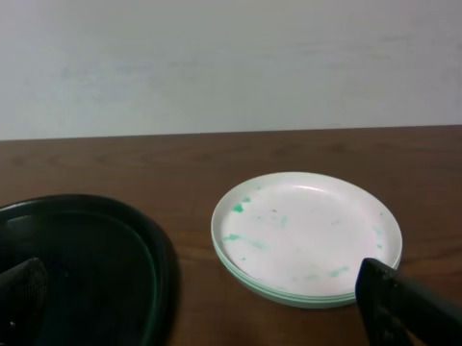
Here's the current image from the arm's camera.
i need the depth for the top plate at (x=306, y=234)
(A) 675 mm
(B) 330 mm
(B) 330 mm
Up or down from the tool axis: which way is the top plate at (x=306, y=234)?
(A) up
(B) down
(B) down
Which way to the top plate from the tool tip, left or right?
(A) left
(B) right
(B) right
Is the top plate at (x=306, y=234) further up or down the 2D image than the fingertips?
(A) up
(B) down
(A) up
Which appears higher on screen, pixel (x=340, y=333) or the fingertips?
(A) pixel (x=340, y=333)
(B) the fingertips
(B) the fingertips
